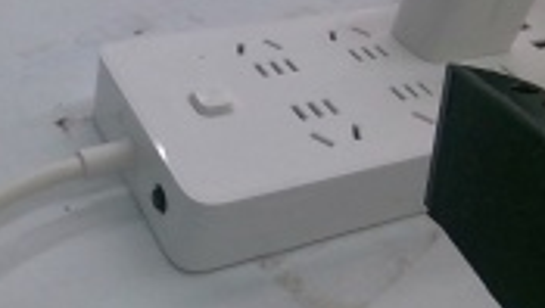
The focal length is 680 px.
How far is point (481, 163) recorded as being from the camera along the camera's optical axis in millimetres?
103

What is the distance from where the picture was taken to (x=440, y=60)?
0.28 m

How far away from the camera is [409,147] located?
0.748 feet

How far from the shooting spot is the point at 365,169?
0.21 m

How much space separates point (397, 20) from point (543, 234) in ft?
0.67

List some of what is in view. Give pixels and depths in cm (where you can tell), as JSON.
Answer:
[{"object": "switch button", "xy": [210, 104], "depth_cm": 21.8}, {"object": "cord", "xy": [32, 188]}]

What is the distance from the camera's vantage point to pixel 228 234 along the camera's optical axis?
19.9 centimetres

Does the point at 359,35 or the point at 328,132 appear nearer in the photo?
the point at 328,132

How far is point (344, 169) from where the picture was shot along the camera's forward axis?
0.21 m

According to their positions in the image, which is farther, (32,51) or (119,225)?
(32,51)

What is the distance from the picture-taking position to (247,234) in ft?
0.67

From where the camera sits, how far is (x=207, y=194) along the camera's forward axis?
191mm

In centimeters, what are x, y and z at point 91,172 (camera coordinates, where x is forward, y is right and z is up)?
(20.9, -5.7, -0.6)

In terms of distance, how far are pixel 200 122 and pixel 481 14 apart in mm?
122

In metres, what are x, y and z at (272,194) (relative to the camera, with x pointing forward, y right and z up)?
(0.198, -0.001, -0.011)

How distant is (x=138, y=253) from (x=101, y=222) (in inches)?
0.66

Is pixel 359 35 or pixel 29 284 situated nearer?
pixel 29 284
